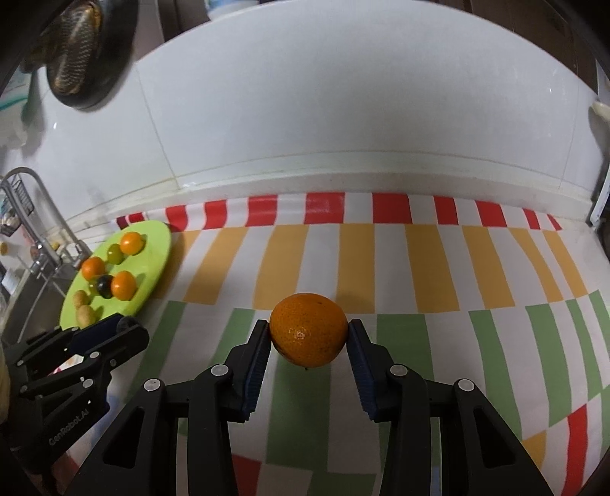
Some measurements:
[INFO] greater camera distance (the yellowish fruit at pixel (308,326), the lime-green plate): lime-green plate
[INFO] width of the yellowish fruit at pixel (308,326) (centimeters): 4
